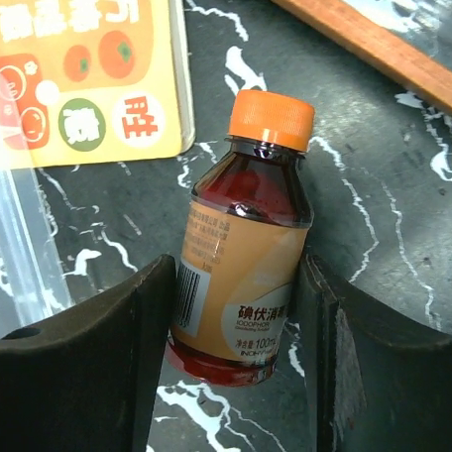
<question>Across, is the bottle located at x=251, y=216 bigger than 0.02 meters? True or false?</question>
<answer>true</answer>
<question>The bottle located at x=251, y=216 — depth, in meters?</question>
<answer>0.122 meters</answer>
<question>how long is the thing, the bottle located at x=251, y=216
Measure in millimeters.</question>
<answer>97 millimeters</answer>
